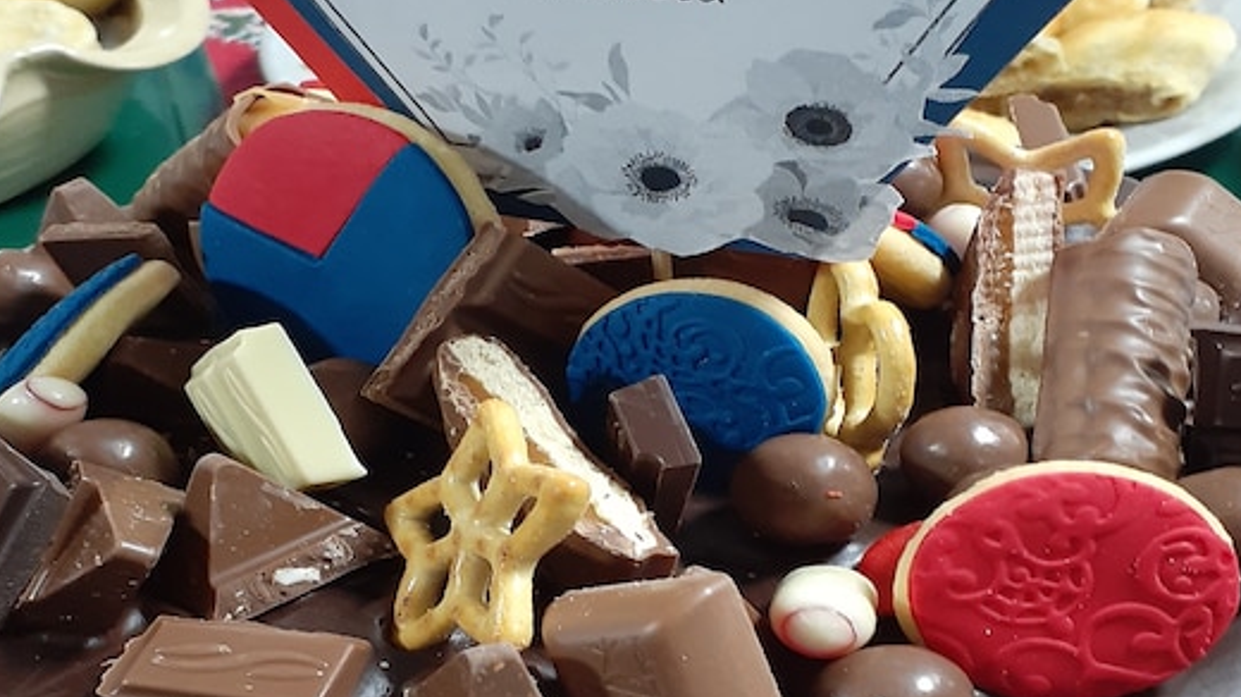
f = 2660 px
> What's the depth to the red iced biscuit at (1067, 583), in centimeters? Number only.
41.3
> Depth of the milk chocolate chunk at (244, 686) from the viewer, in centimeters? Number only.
40.6
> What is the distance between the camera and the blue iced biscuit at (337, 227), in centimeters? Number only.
46.7
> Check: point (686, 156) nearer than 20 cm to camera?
no
